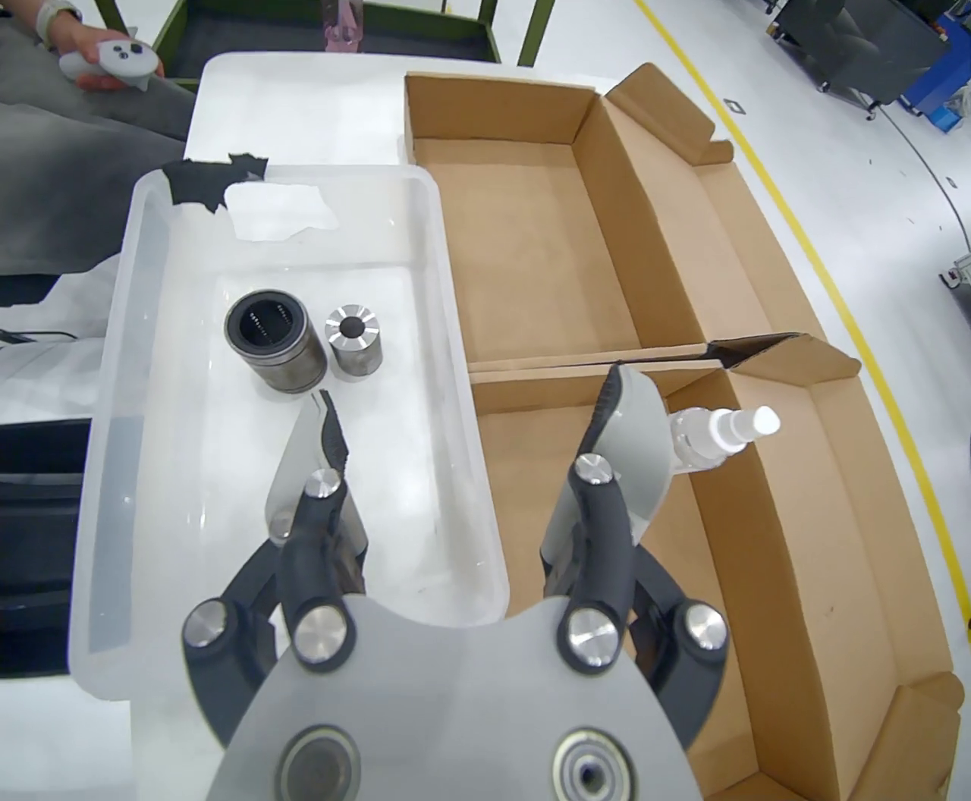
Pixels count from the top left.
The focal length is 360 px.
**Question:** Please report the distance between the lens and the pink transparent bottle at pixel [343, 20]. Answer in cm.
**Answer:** 61.9

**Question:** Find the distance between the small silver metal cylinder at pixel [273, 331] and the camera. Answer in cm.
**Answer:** 27.1

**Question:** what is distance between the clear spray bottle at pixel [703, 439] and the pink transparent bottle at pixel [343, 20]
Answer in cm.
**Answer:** 89.7

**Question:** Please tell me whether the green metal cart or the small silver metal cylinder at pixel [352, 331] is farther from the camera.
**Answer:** green metal cart

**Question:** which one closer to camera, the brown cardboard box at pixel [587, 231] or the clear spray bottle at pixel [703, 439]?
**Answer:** clear spray bottle

